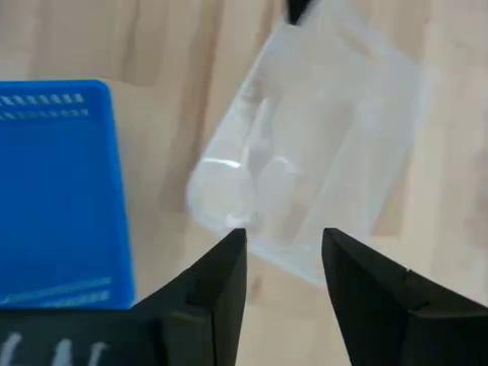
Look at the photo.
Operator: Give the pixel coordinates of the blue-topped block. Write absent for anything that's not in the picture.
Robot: absent
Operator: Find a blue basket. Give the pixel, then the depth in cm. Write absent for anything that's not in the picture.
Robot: (22, 193), 24.8 cm
